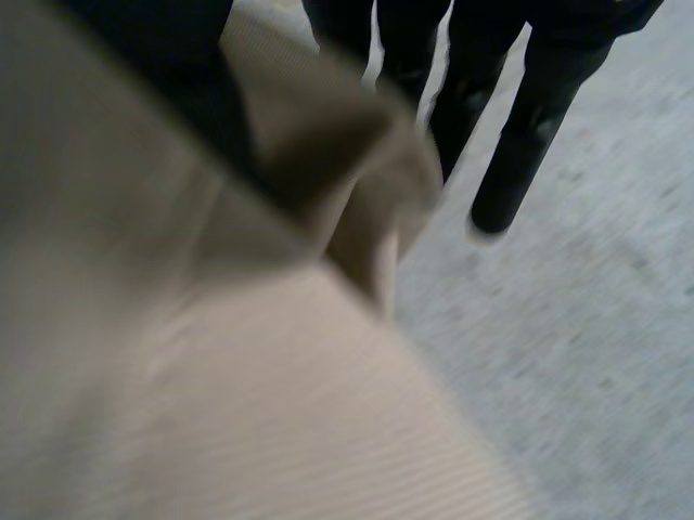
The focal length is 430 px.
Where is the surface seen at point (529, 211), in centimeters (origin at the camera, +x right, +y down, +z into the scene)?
(23.0, -5.5, 52.6)

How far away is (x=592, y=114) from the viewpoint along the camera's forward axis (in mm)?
554

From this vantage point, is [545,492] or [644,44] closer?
[545,492]

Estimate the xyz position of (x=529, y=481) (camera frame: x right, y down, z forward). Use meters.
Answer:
(0.200, 0.242, 0.454)

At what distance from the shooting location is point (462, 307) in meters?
0.50

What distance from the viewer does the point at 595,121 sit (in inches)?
21.70

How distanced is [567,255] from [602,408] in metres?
0.18

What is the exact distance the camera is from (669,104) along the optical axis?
554 millimetres

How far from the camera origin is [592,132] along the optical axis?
1.797 ft

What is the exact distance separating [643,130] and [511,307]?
0.30m

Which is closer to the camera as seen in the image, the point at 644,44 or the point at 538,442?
the point at 538,442

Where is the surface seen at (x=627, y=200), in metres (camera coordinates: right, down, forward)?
(0.352, -0.069, 0.525)

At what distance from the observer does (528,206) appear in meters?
0.53

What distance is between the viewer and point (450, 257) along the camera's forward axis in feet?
1.69

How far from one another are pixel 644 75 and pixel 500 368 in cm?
44.1

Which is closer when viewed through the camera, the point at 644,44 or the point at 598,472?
the point at 598,472

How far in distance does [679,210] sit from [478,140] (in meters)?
0.26

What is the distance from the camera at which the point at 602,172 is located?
0.53 meters

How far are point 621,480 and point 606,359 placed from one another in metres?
0.13

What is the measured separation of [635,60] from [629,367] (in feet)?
1.34

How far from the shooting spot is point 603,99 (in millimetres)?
559
